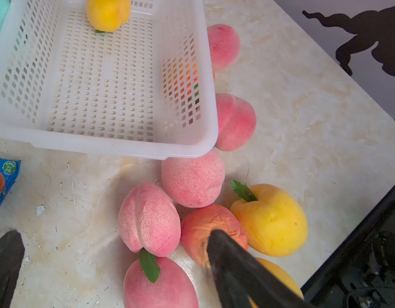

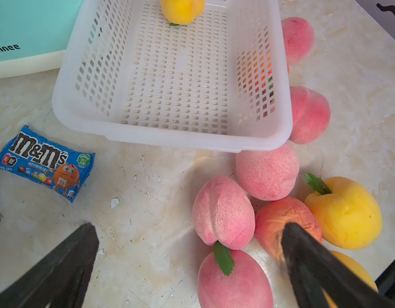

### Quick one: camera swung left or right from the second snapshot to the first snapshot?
Right.

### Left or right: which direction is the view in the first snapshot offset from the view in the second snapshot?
Right.

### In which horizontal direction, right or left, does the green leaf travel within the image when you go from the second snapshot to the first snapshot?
Left.

